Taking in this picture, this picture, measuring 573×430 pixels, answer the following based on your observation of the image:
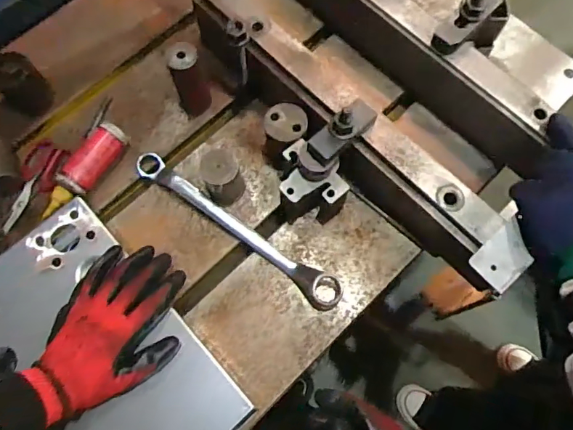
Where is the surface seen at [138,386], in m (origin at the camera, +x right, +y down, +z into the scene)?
(-0.145, 0.168, 0.448)

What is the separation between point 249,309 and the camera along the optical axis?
527 millimetres

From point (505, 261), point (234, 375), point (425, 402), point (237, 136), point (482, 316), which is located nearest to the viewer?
point (505, 261)

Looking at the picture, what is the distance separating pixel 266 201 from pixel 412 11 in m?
0.286

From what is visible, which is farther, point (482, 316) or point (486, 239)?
point (482, 316)

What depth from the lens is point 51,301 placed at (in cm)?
50.3

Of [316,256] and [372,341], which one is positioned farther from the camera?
[372,341]

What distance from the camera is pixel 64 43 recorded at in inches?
24.68

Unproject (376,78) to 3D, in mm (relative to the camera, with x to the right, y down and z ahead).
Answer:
(121, -183, 616)

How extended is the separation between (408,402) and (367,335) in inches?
7.61

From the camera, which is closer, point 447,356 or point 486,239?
point 486,239

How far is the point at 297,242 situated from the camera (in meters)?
0.545

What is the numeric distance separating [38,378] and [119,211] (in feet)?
0.745

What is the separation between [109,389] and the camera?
1.414 ft

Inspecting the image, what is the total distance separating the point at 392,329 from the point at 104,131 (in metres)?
0.947

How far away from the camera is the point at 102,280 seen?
468 millimetres

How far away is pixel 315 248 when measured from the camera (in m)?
0.544

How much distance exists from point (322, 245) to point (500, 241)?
19.2 centimetres

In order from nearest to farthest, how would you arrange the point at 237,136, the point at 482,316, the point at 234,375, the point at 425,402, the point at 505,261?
the point at 505,261 < the point at 234,375 < the point at 237,136 < the point at 425,402 < the point at 482,316

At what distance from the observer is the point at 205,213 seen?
558 millimetres

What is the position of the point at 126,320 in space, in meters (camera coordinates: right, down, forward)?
(-0.156, 0.103, 0.447)

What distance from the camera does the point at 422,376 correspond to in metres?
1.185

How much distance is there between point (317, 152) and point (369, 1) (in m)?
0.222
